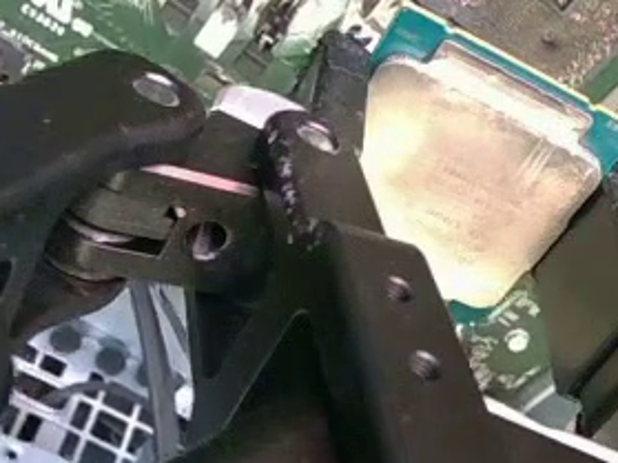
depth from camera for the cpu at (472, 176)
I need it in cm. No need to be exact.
14 centimetres
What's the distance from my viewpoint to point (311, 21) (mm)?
218 millimetres
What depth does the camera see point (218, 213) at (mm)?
105 millimetres
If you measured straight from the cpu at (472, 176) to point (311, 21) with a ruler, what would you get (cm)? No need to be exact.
9 centimetres
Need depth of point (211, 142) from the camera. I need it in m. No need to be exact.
0.11 metres
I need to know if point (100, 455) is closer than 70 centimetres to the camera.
Yes
